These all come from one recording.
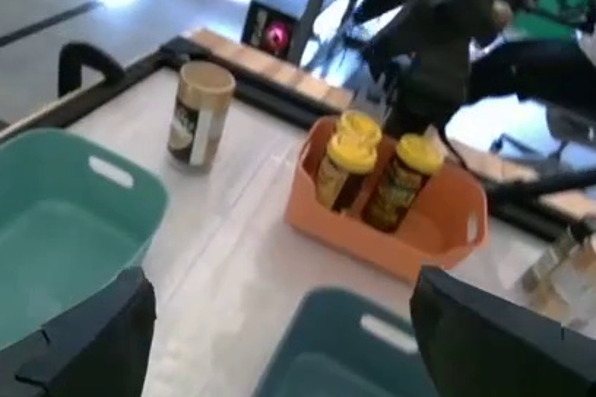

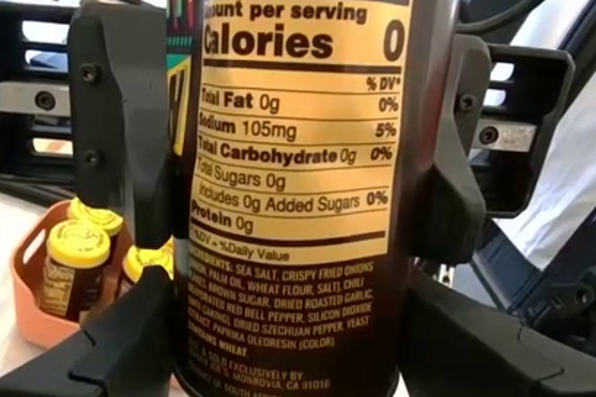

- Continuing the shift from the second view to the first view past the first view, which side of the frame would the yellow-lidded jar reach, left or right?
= right
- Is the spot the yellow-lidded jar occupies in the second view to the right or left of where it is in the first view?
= left
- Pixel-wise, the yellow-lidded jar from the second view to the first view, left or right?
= right
